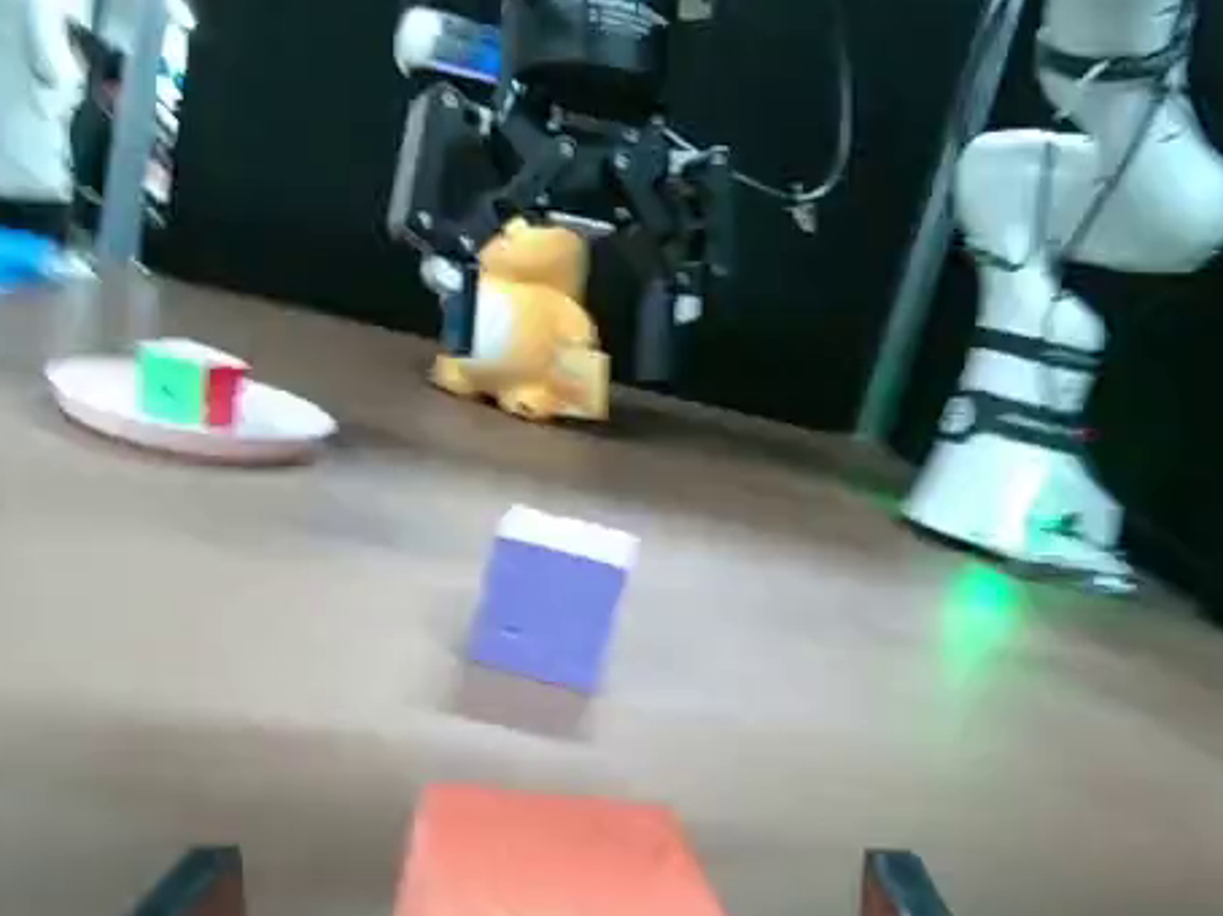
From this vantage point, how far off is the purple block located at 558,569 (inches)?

18

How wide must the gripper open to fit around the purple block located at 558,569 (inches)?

2

